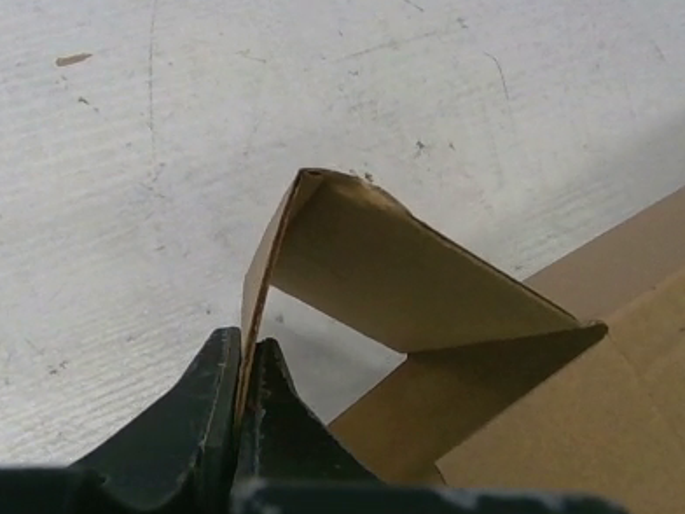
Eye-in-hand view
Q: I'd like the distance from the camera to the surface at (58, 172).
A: 22.3 cm from the camera.
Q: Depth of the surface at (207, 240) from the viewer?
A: The camera is 22.6 cm from the surface at (207, 240).
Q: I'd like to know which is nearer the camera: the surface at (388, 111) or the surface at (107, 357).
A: The surface at (107, 357) is closer.
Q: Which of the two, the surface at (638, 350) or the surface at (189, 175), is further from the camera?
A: Looks like the surface at (189, 175).
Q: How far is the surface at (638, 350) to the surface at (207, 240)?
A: approx 14.2 cm
